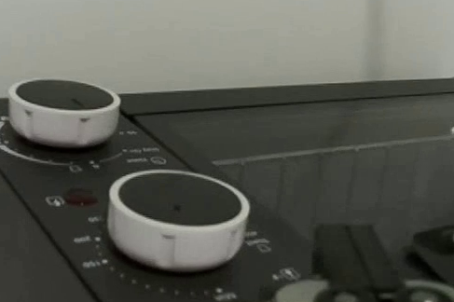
Question: Distance from camera: which is greater, the bottom knob at (175, 209) or the top knob at (63, 111)?
Answer: the top knob

Question: How wide must the gripper open to fit around the top knob at (63, 111)?
Answer: 4 centimeters

Question: Width across the bottom knob at (175, 209), please.
Answer: 4 centimeters

